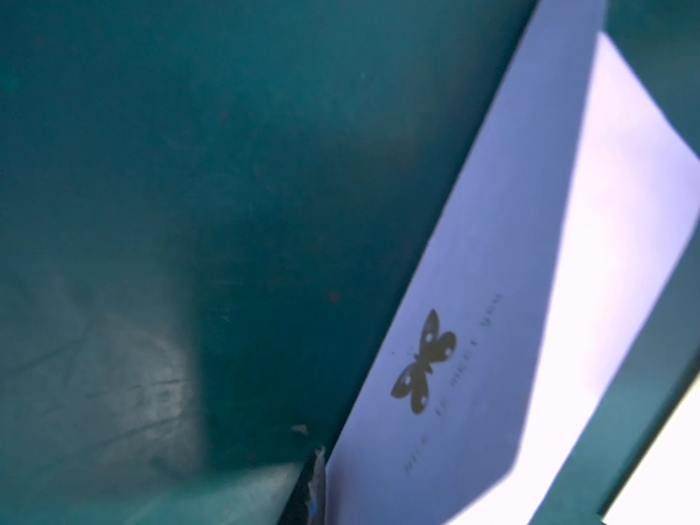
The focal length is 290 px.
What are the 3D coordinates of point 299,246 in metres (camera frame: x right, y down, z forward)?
(-0.015, -0.004, 0.086)

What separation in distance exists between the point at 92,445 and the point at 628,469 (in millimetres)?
237

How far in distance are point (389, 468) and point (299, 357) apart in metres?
0.039

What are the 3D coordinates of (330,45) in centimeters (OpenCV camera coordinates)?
(-0.5, -5.3, 8.0)

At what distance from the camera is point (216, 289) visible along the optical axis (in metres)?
0.083

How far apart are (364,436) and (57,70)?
0.112 m

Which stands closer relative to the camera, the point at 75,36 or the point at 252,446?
the point at 75,36

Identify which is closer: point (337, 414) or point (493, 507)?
point (337, 414)

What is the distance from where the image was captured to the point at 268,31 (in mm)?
77

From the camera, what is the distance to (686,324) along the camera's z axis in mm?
138

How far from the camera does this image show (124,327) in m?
0.079

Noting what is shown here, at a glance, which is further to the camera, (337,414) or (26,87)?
(337,414)

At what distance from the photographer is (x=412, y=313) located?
8.8cm

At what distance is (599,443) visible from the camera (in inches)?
5.43

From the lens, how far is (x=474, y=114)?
0.305 ft

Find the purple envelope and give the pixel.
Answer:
(505, 272)

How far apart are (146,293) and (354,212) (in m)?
0.061

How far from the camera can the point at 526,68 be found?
8.6 cm
